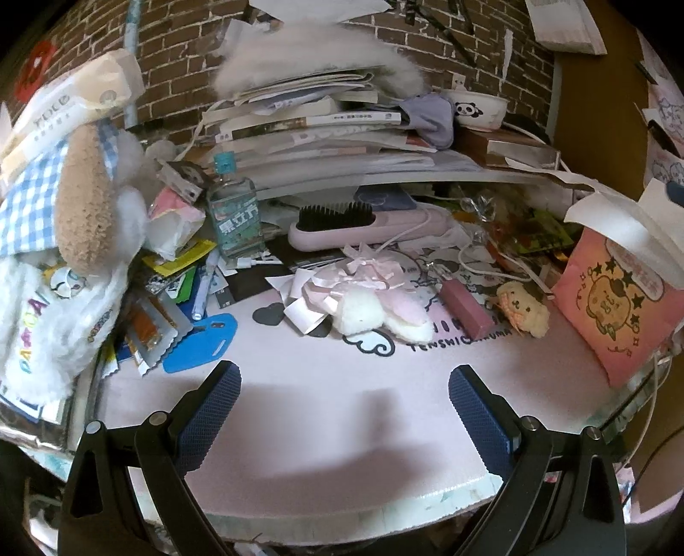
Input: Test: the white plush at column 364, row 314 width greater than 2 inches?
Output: Nope
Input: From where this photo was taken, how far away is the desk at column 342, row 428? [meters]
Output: Around 0.144 meters
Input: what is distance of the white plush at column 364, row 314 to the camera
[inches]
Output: Around 7.2 inches
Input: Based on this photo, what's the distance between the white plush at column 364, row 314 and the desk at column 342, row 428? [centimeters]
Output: Around 7.8 centimeters
